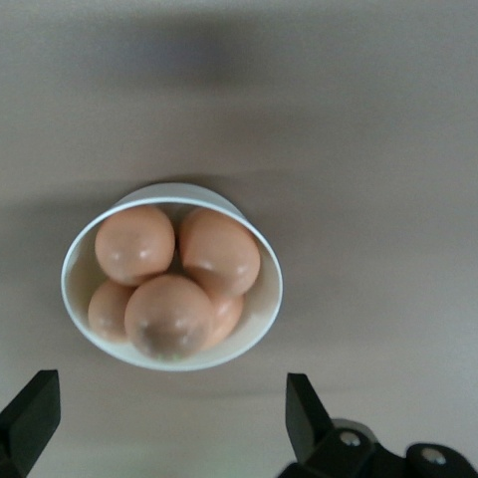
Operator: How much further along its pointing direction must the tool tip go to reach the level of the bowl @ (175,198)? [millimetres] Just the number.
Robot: 31
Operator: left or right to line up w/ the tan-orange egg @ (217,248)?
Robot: right
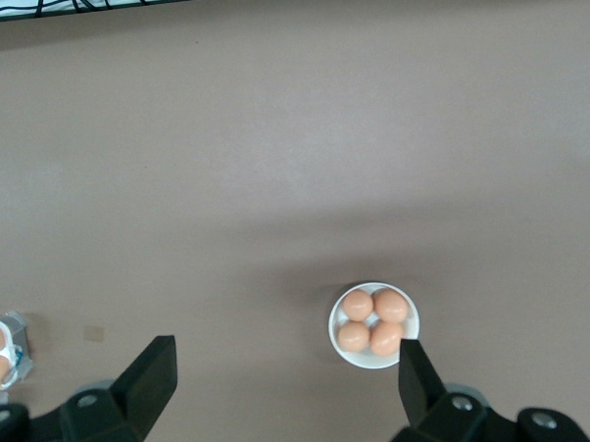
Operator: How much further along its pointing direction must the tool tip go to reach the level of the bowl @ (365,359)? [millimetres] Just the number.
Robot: 336
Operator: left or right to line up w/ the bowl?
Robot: right
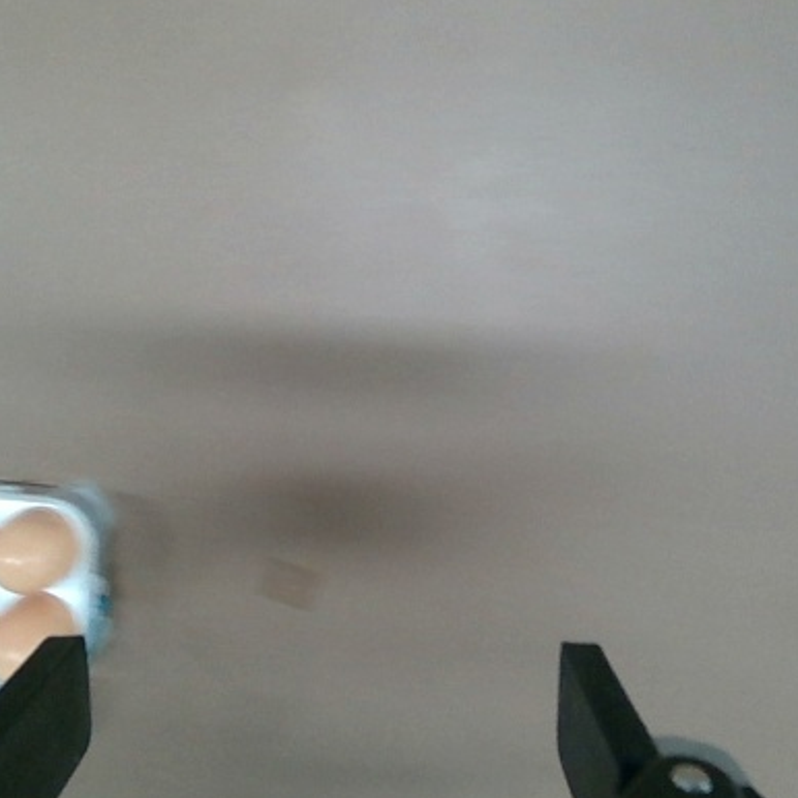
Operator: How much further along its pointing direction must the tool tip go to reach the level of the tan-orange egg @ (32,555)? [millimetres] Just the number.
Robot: 222
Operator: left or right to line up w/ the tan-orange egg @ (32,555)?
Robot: left
